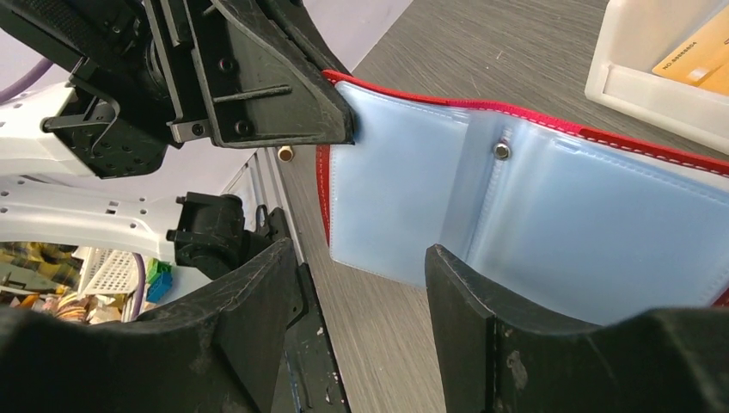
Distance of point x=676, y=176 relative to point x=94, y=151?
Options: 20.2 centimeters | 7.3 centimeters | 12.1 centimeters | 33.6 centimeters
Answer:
33.6 centimeters
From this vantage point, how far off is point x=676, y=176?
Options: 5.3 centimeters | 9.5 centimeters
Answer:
9.5 centimeters
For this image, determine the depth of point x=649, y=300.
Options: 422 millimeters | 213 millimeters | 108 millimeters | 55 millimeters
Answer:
108 millimeters
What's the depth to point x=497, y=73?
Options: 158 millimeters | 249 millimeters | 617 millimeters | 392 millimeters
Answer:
392 millimeters
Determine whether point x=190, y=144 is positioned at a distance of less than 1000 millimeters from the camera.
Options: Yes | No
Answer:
Yes
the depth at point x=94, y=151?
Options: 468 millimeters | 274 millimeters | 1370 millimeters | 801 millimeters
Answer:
274 millimeters
